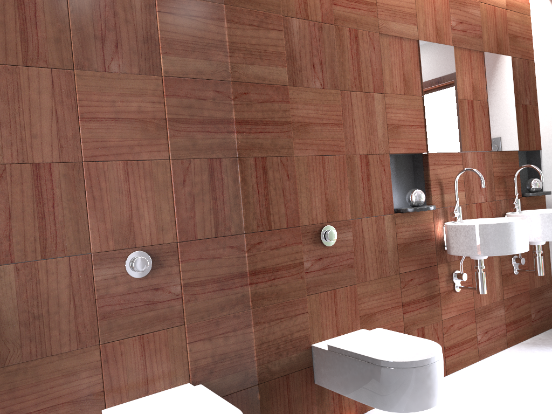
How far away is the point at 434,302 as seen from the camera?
1.23m

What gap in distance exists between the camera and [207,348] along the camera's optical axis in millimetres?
1876

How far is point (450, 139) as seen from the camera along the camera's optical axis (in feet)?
3.77

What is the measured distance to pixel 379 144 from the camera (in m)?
1.34

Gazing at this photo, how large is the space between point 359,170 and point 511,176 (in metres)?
0.46

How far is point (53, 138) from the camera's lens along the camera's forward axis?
1.60 metres

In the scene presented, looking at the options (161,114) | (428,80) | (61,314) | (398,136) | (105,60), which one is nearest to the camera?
(428,80)

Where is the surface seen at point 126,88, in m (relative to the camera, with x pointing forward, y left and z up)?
(1.74, 0.55, 0.43)

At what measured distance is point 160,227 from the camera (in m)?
1.80

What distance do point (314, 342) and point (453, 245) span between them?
2.25 ft

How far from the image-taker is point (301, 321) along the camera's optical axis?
5.62 feet

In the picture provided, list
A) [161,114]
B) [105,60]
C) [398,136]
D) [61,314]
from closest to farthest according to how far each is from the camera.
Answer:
1. [398,136]
2. [61,314]
3. [105,60]
4. [161,114]

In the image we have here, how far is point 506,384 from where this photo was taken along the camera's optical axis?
1083 mm

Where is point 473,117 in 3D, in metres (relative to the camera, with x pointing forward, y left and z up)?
(1.10, -0.45, 0.21)

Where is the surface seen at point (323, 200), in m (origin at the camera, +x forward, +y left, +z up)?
(1.56, -0.15, 0.02)

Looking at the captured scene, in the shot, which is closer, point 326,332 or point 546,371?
point 546,371

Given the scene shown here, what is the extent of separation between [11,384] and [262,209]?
1.02 meters

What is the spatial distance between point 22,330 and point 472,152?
4.70 ft

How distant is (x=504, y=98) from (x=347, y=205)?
1.84 ft

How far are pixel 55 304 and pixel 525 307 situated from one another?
139cm

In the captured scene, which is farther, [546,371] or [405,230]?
[405,230]

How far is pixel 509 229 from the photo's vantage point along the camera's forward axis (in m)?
1.05
